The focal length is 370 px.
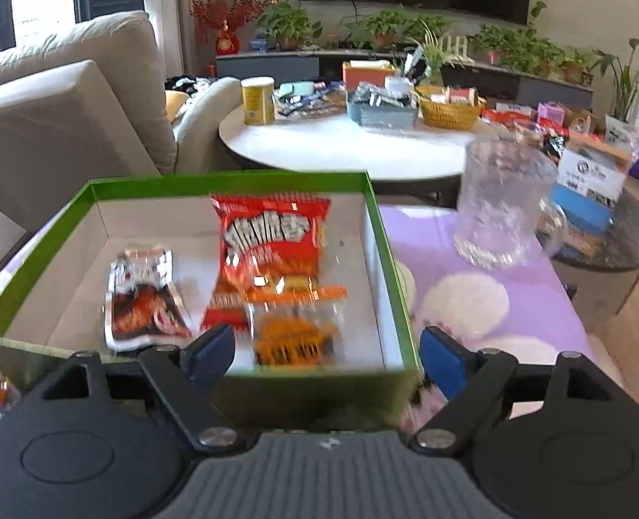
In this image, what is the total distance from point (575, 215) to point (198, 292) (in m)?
0.682

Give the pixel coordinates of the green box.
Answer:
(385, 229)

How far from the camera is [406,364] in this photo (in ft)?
0.547

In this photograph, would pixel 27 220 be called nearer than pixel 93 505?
No

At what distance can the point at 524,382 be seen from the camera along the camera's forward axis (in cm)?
8.0

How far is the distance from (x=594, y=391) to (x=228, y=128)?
3.121 ft

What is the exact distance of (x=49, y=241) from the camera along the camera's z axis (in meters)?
0.249

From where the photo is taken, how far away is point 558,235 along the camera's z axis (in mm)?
245

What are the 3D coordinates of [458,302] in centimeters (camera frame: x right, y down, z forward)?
(11.0, 3.5, 28.0)

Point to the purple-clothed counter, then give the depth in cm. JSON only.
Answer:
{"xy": [497, 319], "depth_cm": 26.5}

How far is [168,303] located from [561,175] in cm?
69.0

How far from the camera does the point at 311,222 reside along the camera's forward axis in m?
0.267

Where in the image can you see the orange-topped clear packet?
[296, 326]

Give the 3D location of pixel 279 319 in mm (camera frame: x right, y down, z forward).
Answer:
(-26, 39, 235)

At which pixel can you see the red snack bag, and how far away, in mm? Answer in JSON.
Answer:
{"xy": [269, 249], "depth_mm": 257}

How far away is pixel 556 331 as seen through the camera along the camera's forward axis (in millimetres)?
249

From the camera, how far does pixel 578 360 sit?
0.250ft

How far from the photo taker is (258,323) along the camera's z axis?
233mm

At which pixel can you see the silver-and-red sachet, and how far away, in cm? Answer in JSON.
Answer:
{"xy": [144, 304], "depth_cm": 25.6}

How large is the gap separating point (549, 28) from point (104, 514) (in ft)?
9.640

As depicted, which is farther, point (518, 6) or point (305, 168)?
point (518, 6)

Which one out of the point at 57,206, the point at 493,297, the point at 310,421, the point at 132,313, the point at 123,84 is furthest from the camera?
the point at 57,206
